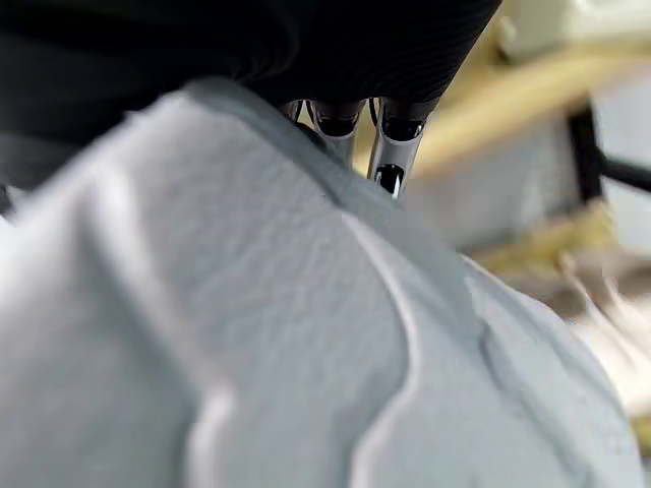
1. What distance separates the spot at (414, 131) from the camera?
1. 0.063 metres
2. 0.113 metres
2
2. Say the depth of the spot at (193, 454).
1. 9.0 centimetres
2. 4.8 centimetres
2
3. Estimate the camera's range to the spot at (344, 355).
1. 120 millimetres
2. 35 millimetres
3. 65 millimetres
3
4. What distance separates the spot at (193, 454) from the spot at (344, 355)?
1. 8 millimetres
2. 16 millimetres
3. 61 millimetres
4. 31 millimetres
4
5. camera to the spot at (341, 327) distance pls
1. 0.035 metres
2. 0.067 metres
2
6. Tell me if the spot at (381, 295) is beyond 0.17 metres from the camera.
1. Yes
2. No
2
